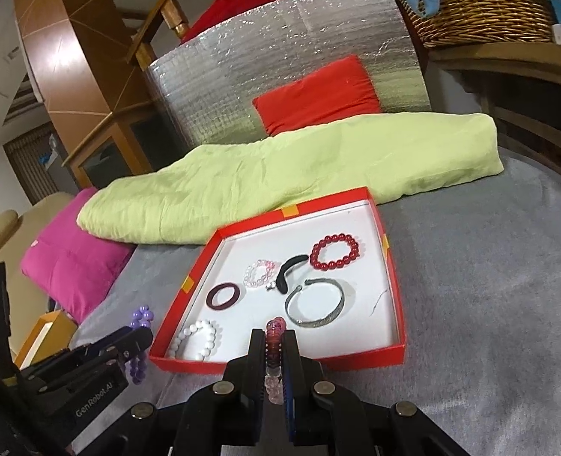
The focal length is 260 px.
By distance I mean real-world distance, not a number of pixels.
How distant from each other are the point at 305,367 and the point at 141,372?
169 mm

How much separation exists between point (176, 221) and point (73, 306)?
34.0 cm

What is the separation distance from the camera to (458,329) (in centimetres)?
17.4

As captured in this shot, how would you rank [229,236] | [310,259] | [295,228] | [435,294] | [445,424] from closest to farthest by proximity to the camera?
[445,424], [435,294], [310,259], [295,228], [229,236]

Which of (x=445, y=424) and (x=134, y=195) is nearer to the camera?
(x=445, y=424)

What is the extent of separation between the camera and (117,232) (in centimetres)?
49.8

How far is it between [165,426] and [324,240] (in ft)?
0.976

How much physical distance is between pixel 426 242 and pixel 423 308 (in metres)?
0.101

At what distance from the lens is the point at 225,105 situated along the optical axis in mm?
946

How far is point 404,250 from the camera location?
0.933 ft

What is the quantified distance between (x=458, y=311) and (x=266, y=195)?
0.336 meters

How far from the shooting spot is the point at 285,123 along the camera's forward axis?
2.853 feet

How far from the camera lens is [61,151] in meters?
2.987

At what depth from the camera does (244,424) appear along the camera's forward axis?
2.37 inches

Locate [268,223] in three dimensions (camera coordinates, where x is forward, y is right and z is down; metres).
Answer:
(0.435, -0.019, -0.007)

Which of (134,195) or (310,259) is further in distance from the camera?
(134,195)

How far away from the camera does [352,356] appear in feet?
0.561

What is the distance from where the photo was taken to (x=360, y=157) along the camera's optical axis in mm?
412

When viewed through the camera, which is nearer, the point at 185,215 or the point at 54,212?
the point at 185,215

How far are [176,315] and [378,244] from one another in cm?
27.2

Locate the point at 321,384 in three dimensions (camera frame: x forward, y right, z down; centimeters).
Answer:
(7.3, 1.4, 5.0)

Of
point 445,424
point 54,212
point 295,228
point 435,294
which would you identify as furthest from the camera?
point 54,212

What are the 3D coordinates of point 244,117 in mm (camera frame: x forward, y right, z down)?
(966, -135, -441)
